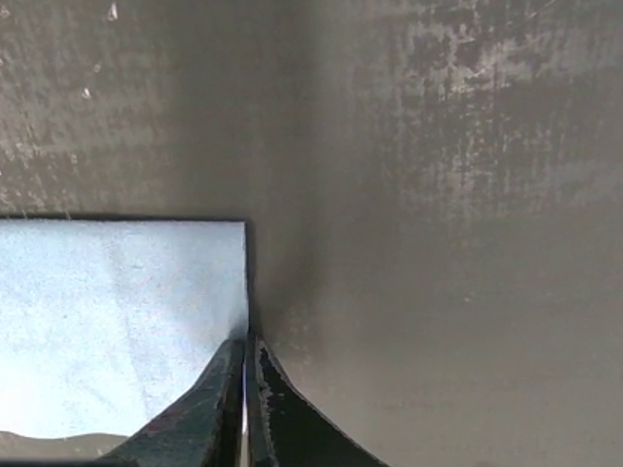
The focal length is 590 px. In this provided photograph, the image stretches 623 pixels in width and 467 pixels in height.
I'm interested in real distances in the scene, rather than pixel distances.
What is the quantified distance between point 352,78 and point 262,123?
19mm

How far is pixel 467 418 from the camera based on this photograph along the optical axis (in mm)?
162

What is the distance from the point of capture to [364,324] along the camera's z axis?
0.476 ft

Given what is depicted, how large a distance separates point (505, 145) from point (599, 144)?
0.060 feet

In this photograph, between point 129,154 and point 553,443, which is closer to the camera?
point 129,154

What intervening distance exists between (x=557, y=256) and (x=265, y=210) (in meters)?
0.07

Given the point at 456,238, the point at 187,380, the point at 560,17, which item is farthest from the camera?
the point at 187,380

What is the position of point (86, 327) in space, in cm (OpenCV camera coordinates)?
(-5.7, 2.4, 14.3)

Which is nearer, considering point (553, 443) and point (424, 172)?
point (424, 172)

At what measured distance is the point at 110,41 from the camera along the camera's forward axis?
11.0 cm

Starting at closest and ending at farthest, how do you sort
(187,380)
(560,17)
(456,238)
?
(560,17), (456,238), (187,380)

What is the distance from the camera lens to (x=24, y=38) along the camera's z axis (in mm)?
109

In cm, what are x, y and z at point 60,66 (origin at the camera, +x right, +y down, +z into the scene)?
(-4.9, -3.3, 11.2)

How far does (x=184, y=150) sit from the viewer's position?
0.397ft

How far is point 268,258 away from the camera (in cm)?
13.5

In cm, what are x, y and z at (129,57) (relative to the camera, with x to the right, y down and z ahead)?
(-3.5, -3.4, 11.1)

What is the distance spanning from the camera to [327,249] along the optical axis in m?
0.13

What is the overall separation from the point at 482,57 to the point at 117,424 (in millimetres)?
133

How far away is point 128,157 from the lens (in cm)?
12.2

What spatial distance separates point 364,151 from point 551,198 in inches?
1.62

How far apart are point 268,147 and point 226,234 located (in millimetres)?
22

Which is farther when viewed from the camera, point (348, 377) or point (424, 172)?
point (348, 377)

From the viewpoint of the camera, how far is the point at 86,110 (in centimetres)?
11.6
